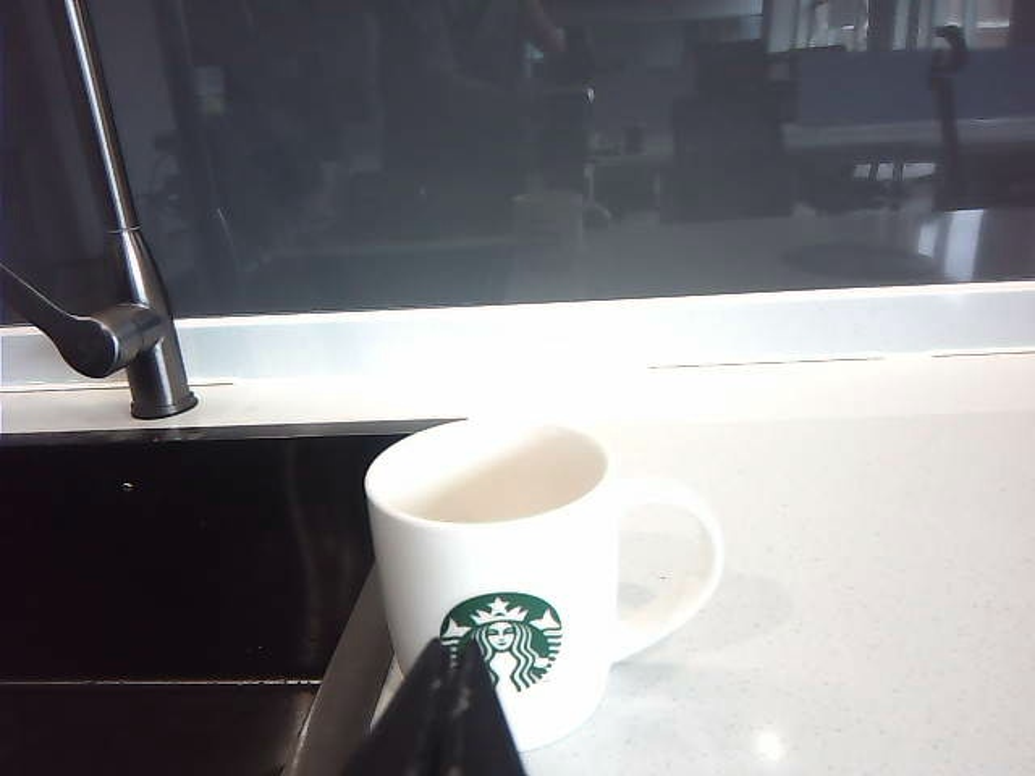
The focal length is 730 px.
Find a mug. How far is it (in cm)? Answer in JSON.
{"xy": [500, 566], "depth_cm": 22.3}
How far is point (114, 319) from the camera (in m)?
0.514
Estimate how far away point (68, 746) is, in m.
0.290
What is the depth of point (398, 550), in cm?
23.4
